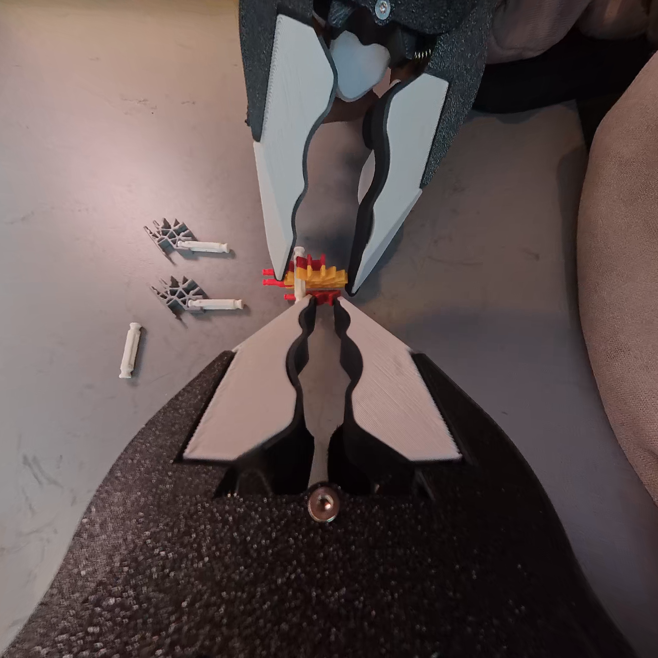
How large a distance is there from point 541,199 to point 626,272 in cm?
7.6

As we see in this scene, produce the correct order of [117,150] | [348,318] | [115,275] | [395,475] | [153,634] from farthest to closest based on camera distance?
1. [117,150]
2. [115,275]
3. [348,318]
4. [395,475]
5. [153,634]

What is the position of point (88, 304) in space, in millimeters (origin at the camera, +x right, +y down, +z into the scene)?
(-156, -16, 179)

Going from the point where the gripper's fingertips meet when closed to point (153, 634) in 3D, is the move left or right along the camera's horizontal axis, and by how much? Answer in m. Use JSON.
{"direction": "left", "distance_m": 0.024}

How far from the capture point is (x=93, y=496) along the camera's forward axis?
0.144 metres

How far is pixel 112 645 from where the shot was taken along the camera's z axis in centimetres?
3.7

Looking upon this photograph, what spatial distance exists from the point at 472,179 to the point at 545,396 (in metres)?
0.157

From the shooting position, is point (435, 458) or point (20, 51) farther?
point (20, 51)

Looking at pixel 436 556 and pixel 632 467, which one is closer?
pixel 436 556

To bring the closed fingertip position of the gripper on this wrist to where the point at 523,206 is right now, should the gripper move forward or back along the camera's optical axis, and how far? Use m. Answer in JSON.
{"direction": "forward", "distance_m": 0.044}

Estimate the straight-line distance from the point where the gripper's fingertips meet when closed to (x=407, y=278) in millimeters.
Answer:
63

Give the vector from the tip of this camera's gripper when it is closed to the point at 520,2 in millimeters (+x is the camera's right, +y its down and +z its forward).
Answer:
(122, -192, 22)

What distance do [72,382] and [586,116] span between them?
1.350 ft

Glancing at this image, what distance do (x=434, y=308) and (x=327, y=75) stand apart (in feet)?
0.425

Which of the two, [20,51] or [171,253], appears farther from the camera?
[20,51]

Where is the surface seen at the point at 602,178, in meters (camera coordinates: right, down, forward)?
(0.174, -0.096, 0.175)

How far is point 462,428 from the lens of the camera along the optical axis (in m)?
0.071

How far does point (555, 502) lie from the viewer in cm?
14.4

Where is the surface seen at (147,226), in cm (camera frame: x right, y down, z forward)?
(-12.9, -7.3, 19.6)

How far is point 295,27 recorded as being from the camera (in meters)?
0.103

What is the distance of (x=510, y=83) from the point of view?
210 mm

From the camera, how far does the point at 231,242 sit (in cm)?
19.2

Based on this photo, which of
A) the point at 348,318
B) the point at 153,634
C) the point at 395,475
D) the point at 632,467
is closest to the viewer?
the point at 153,634

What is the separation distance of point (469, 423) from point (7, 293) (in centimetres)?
27.5

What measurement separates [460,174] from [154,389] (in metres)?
0.255

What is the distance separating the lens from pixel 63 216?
0.199 m

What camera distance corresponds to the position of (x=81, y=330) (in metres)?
0.174
